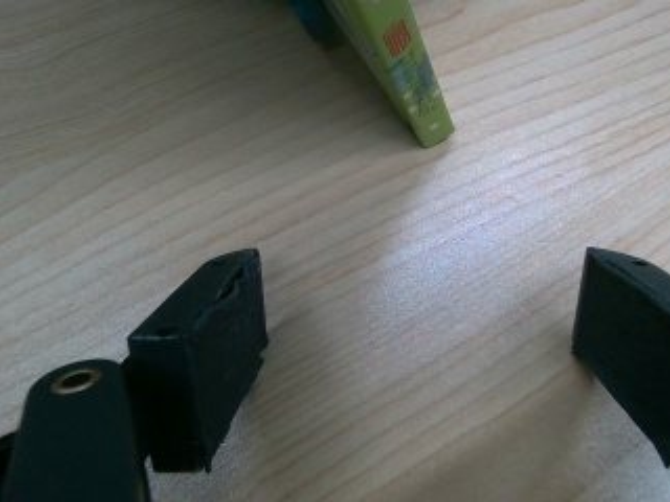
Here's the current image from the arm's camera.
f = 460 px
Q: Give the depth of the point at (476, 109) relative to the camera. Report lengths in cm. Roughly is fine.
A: The z-distance from the camera to the point at (476, 109) is 14 cm.
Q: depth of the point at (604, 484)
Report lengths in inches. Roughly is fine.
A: The range from the camera to the point at (604, 484) is 3 in.
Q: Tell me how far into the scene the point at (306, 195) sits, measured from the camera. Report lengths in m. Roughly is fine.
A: The camera is separated from the point at (306, 195) by 0.13 m.
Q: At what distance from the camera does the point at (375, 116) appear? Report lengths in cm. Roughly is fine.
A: Relative to the camera, the point at (375, 116) sits at a depth of 14 cm.
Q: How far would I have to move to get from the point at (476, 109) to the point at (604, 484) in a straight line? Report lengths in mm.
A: The real-world distance between the point at (476, 109) and the point at (604, 484) is approximately 104 mm.
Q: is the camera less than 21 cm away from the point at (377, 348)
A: Yes.
